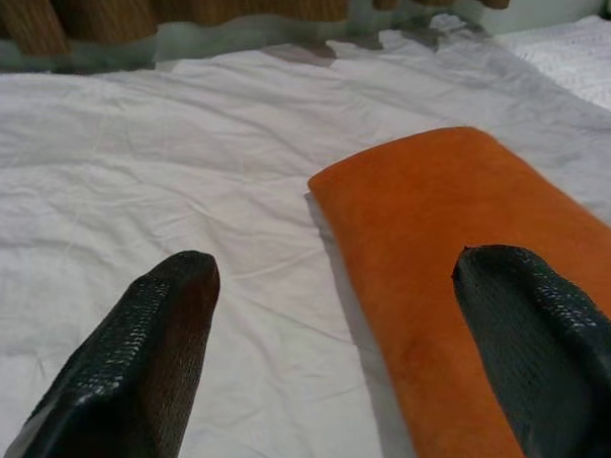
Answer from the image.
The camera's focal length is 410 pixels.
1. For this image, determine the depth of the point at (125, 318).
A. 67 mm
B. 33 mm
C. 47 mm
A
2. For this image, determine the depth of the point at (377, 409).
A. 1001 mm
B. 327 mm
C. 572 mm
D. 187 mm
B
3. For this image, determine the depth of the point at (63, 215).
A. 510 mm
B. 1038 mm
A
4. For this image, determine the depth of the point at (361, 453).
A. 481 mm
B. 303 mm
B
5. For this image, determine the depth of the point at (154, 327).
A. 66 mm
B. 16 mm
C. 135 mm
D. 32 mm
A
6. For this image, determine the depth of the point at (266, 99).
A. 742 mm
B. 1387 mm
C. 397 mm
A
